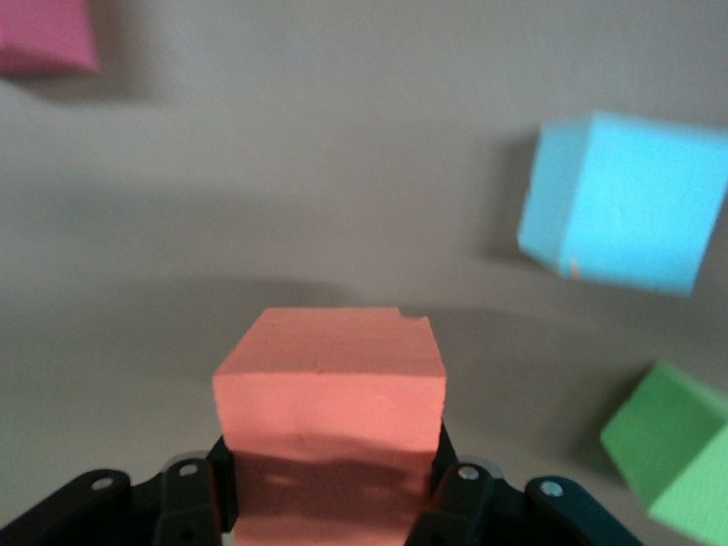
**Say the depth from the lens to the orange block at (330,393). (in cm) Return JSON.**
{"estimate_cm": 11.1}

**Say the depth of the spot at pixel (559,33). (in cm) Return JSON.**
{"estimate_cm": 21.1}

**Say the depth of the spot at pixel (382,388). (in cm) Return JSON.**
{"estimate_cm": 11.0}

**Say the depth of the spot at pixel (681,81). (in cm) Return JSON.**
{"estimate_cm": 21.5}

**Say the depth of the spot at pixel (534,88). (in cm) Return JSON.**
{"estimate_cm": 21.7}

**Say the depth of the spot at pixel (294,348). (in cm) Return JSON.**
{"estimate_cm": 12.6}

